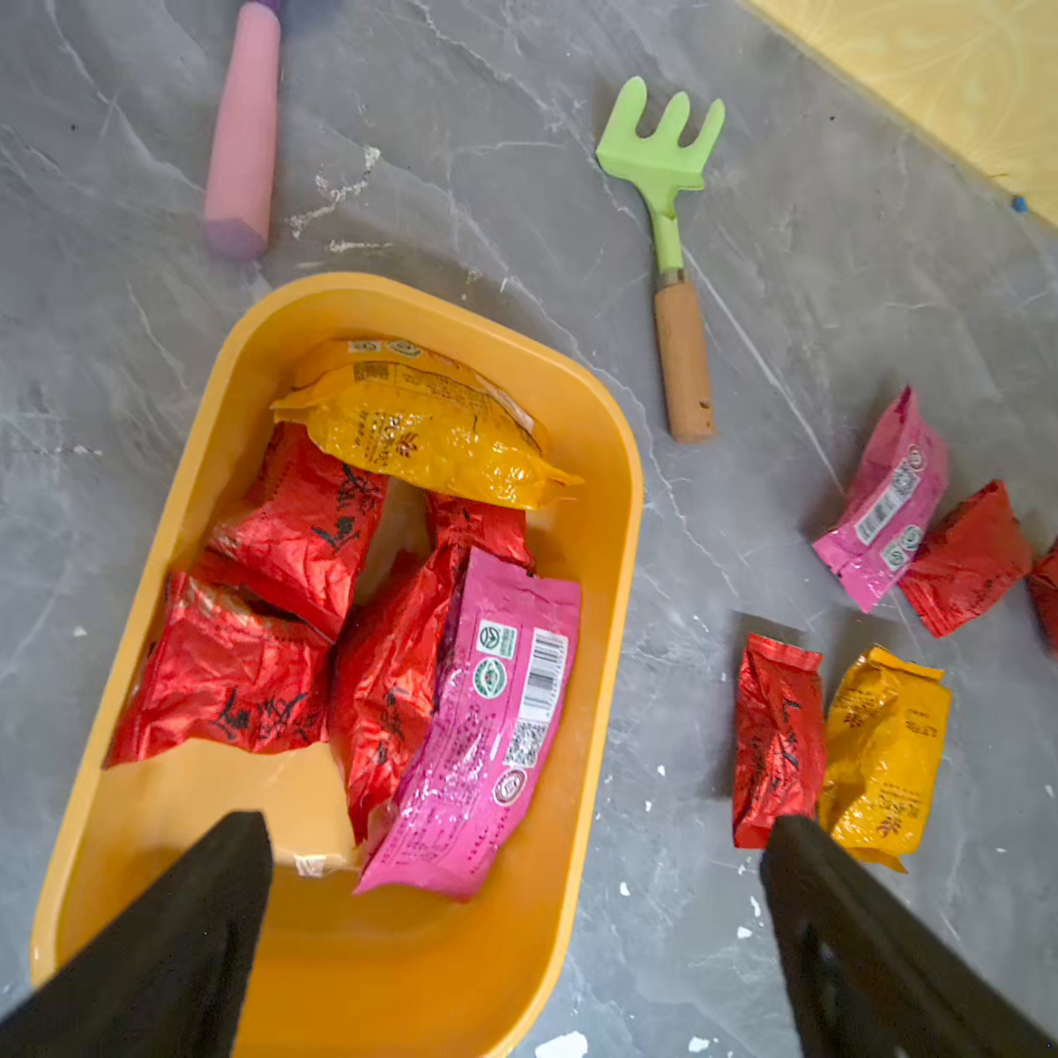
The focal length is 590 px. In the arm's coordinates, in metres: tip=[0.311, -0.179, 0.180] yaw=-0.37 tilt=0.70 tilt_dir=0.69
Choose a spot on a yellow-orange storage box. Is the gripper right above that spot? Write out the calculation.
Yellow-orange storage box: at (390, 970)
Spot straight below the gripper: (376, 717)
Error right in the picture ≈ 0.015 m
Error up in the picture ≈ -0.097 m
Picture right, in the arm's axes = (cos(yaw), sin(yaw)) = (cos(-0.37), sin(-0.37)) = (0.932, -0.362)
Picture up, in the arm's axes = (-sin(yaw), cos(yaw)) = (0.362, 0.932)
Move = error right × picture right + error up × picture up = 0.015 × (0.932, -0.362) + (-0.097) × (0.362, 0.932) = (-0.021, -0.096) m
Target = tip + move = (0.311, -0.179) + (-0.021, -0.096) = (0.290, -0.275) m
Length of the move = √((-0.021)² + (-0.096)²) = 0.098 m
Lined up (within 0.02 m)? 0.098 ≥ 0.02, so no
